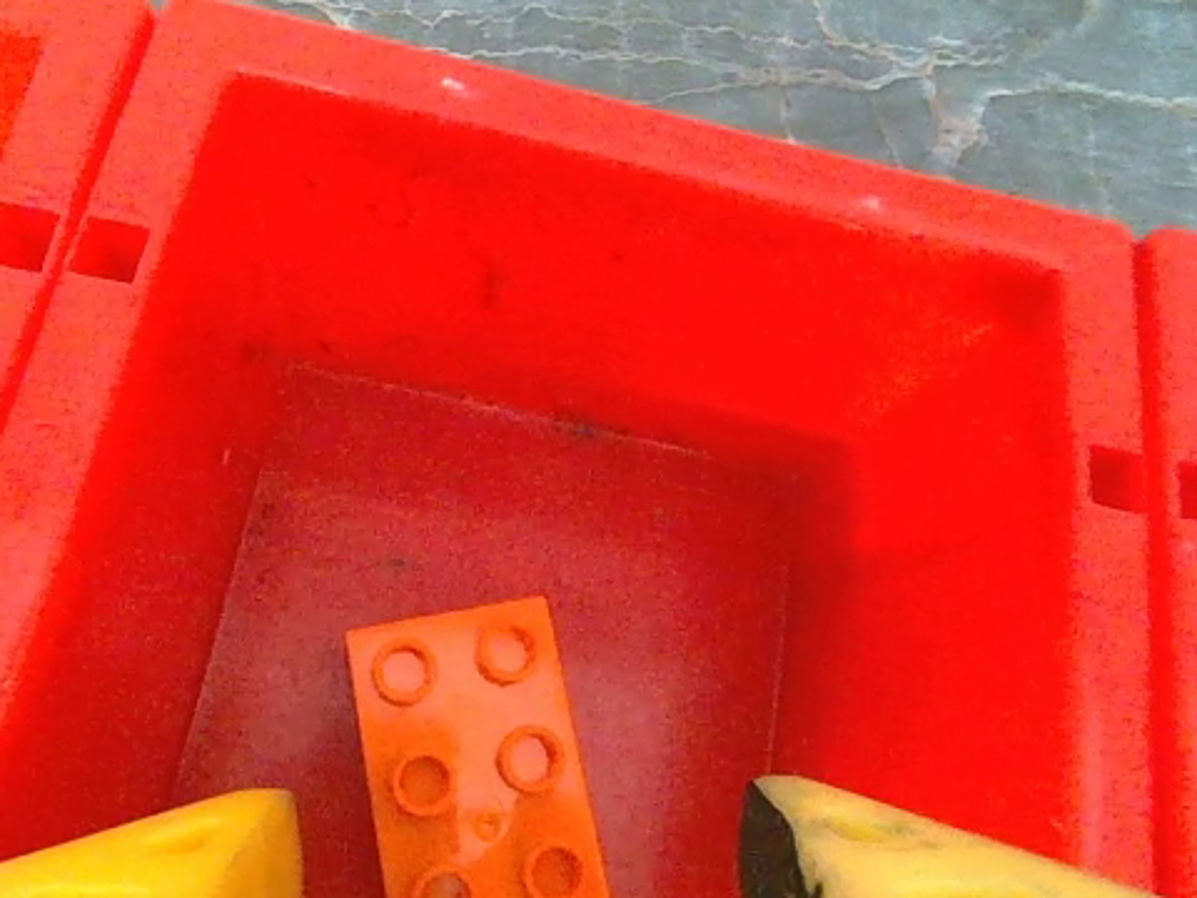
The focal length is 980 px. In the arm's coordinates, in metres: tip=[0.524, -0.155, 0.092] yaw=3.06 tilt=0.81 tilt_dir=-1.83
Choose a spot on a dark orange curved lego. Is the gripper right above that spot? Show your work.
Dark orange curved lego: at (472, 754)
Where the gripper would land: (460, 829)
Gap right in the picture ≈ 0.001 m
Gap up in the picture ≈ 0.010 m
Picture right, in the arm's axes = (cos(yaw), sin(yaw)) = (cos(3.06), sin(3.06)) = (-0.997, 0.082)
Picture up, in the arm's axes = (-sin(yaw), cos(yaw)) = (-0.082, -0.997)
Move = gap right × picture right + gap up × picture up = 0.001 × (-0.997, 0.082) + 0.010 × (-0.082, -0.997) = (-0.002, -0.010) m
Goal = tip + move = (0.524, -0.155) + (-0.002, -0.010) = (0.522, -0.165) m
Length of the move = √((-0.002)² + (-0.010)²) = 0.010 m
Lined up (within 0.02 m)? 0.010 < 0.02, so yes
